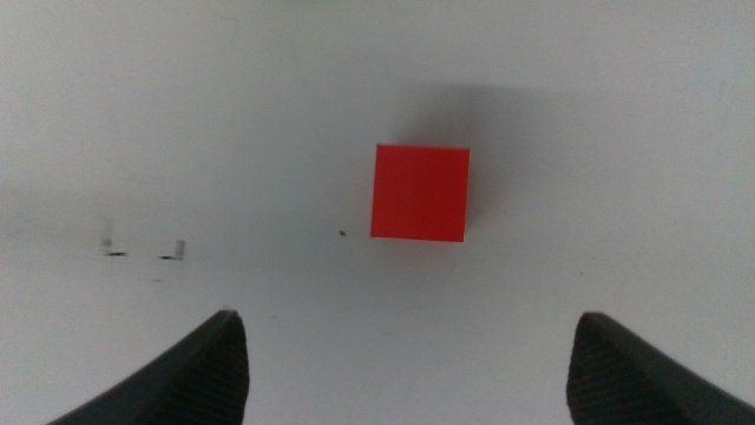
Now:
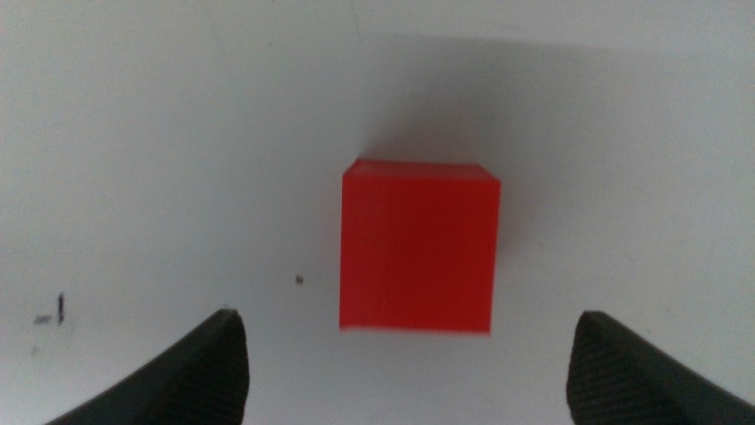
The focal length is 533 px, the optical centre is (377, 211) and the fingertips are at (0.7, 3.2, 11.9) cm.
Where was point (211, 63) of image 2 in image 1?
[296, 88]
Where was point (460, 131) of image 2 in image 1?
[450, 136]
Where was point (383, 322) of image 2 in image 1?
[398, 235]
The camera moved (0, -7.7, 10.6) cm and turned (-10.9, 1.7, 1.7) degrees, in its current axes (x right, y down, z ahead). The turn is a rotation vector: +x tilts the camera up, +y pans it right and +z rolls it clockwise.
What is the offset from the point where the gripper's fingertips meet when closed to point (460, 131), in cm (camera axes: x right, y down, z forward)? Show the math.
Match in image 1: (450, 136)
Lens distortion: small
Corrected for the turn = (450, 136) rotated by (10.9, -1.7, -1.7) degrees = (433, 27)
Parallax in y = 27 − 131 = -104 px
Pixels from centre = 27 − 211 = -184 px
Depth = (focal length × move down − pixels from centre × move ahead) / parallax = (533 × (-7.7) − (-184) × 10.6) / (-104) = (-4104.1 − (-1950.4)) / (-104) = -2153.7 / (-104) = 20.7 cm
Right of the camera = (x − centre x) × depth / focal length = (460 − 377) × 20.7 / 533 = 3.2 cm
Down from the camera = (y − centre y) × depth / focal length = (131 − 211) × 20.7 / 533 = -3.1 cm
Offset = (right, down, depth) − fingertips = (3.2, -3.1, 20.7) − (0.7, 3.2, 11.9) = (2.5, -6.3, 8.8) cm
Between the fingers? no
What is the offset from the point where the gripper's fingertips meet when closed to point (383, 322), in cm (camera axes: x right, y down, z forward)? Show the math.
Match in image 1: (398, 235)
Lens distortion: small
Corrected for the turn = (398, 235) rotated by (10.9, -1.7, -1.7) degrees = (381, 133)
Parallax in y = 133 − 322 = -189 px
Pixels from centre = 133 − 211 = -78 px
Depth = (focal length × move down − pixels from centre × move ahead) / parallax = (533 × (-7.7) − (-78) × 10.6) / (-189) = (-4104.1 − (-826.8)) / (-189) = -3277.3 / (-189) = 17.3 cm
Right of the camera = (x − centre x) × depth / focal length = (383 − 377) × 17.3 / 533 = 0.2 cm
Down from the camera = (y − centre y) × depth / focal length = (322 − 211) × 17.3 / 533 = 3.6 cm
Offset = (right, down, depth) − fingertips = (0.2, 3.6, 17.3) − (0.7, 3.2, 11.9) = (-0.5, 0.4, 5.4) cm
Between the fingers? no
